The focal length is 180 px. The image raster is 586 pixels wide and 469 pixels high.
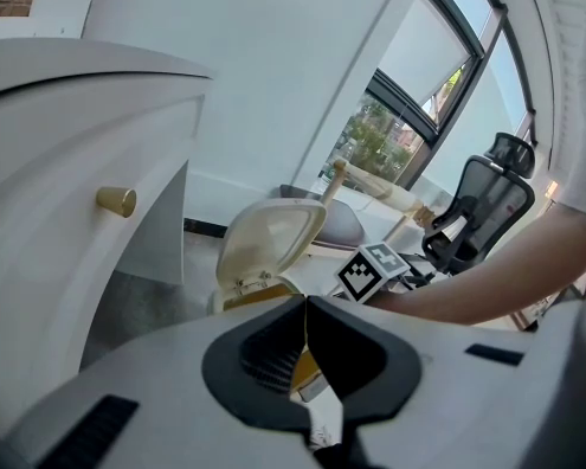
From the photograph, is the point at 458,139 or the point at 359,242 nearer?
the point at 359,242

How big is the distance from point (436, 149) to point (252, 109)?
140.3cm

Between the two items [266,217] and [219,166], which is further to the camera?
[219,166]

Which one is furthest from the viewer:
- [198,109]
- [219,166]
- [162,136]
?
[219,166]

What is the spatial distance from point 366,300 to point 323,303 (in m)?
0.164

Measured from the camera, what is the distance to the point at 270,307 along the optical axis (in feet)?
0.317

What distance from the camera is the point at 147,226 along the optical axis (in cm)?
44.4

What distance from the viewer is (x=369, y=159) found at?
1171 mm

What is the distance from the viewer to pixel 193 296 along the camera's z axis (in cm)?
68.2

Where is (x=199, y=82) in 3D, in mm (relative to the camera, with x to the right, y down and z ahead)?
(-142, -215, 188)

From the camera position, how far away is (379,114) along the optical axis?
3.018 ft

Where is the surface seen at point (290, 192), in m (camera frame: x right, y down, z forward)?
(-0.011, -0.180, 0.751)

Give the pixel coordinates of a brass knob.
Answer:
(116, 199)

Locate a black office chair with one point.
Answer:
[482, 201]

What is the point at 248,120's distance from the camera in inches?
22.70

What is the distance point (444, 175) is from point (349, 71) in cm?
157.6

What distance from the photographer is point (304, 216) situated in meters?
0.313

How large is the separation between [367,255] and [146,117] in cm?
29.6

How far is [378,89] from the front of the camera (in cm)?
73.6
